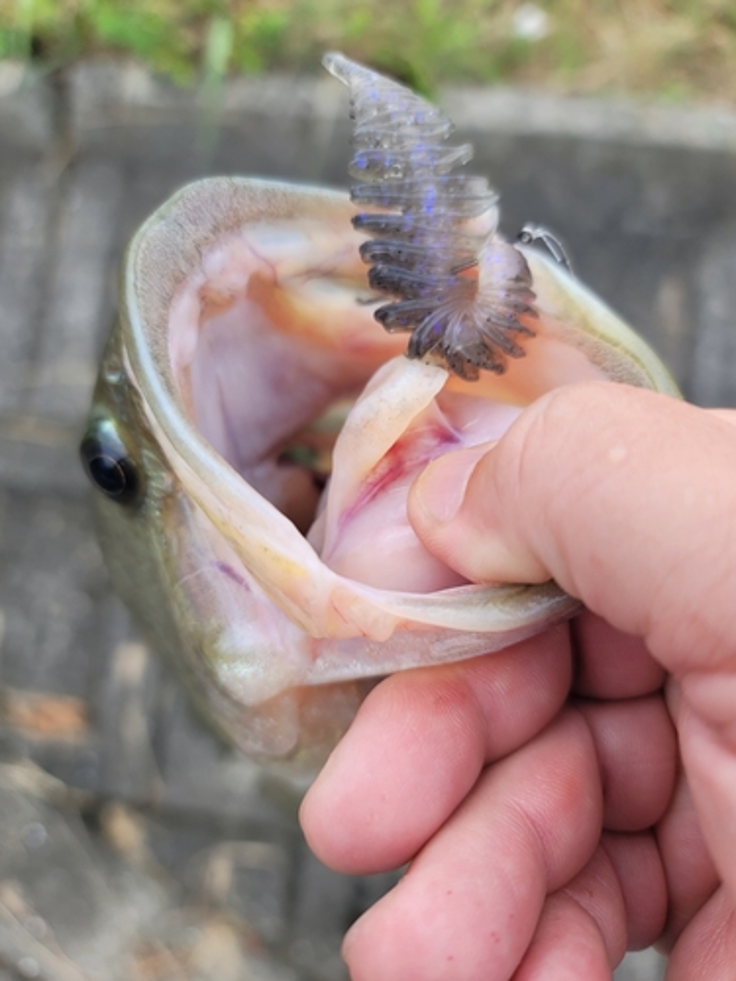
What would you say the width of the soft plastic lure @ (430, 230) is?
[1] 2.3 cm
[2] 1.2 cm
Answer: 1
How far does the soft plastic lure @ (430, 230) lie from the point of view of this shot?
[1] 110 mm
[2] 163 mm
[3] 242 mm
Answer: 3
